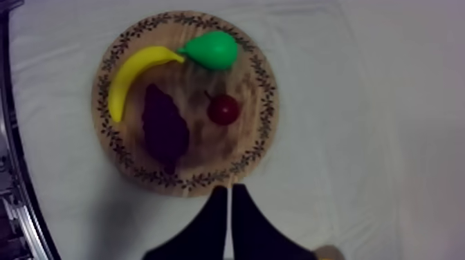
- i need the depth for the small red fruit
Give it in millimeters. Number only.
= 394
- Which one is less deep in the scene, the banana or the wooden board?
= banana
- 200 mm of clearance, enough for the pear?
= Yes.
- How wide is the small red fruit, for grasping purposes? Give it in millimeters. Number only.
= 48
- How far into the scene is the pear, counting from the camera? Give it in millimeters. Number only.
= 383
